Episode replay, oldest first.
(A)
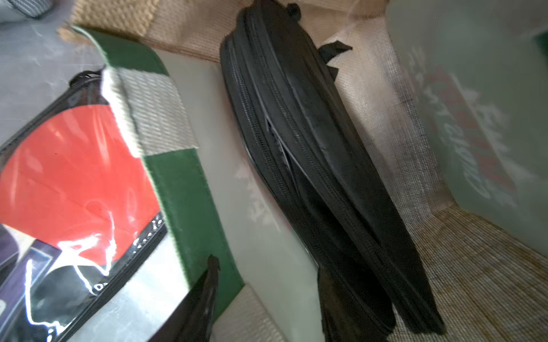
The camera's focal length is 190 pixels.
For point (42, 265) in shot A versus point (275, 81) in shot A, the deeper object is point (42, 265) in shot A.
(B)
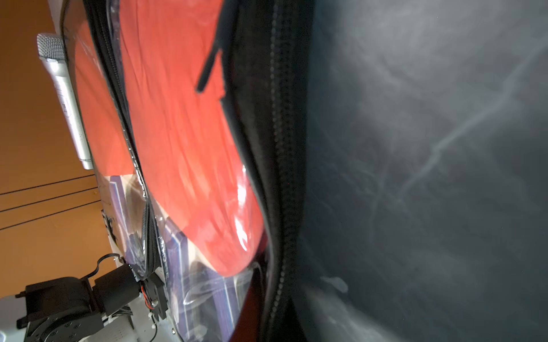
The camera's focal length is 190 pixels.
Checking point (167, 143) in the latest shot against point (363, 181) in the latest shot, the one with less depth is point (363, 181) in the latest shot.
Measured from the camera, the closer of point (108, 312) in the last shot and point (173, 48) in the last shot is point (173, 48) in the last shot.
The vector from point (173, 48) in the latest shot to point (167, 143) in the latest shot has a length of 5 cm.
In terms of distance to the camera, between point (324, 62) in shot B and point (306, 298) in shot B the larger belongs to point (306, 298) in shot B.
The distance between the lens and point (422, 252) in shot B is 7 cm.
